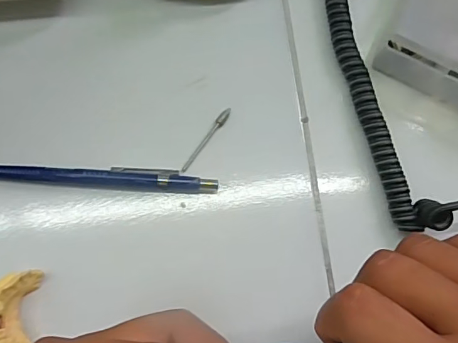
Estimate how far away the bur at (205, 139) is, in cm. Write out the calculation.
Endpoints: (230, 108), (179, 173)
Real span ≈ 4.7 cm
Apparent span = √((230 - 179)² + (173 - 108)²) = 83 px
Focal length ≈ 470 px
Depth = focal length × real span / apparent span = 470 × 4.7 / 83 = 26.6 cm
